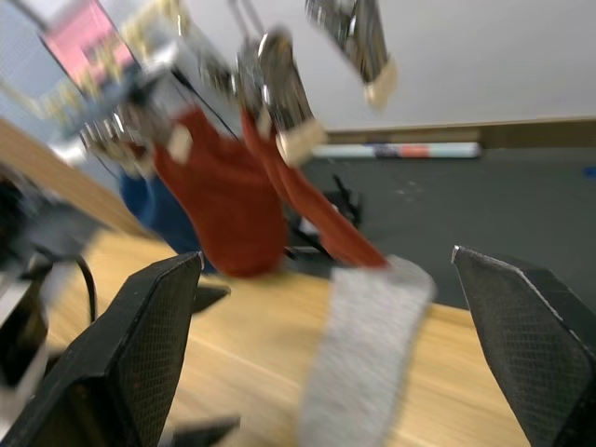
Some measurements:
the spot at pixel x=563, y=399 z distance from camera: 6.0 cm
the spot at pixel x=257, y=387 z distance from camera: 35.6 cm
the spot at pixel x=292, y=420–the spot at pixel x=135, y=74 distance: 109.9 cm
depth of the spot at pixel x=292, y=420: 32.2 cm
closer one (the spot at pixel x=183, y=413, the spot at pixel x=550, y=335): The spot at pixel x=550, y=335
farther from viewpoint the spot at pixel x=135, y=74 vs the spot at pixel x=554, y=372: The spot at pixel x=135, y=74
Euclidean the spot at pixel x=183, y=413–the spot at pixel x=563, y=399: 40.1 cm
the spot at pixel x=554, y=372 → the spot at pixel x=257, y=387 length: 33.5 cm
